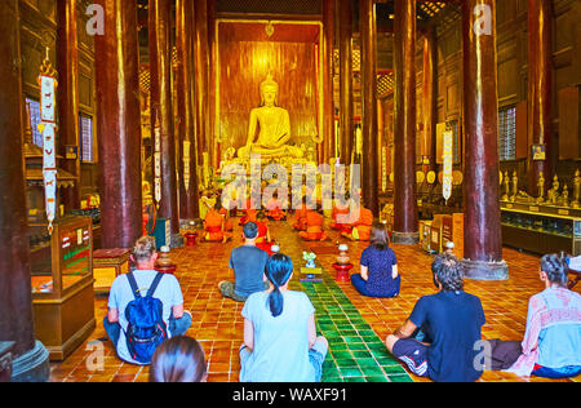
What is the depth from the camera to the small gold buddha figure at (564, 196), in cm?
750.8
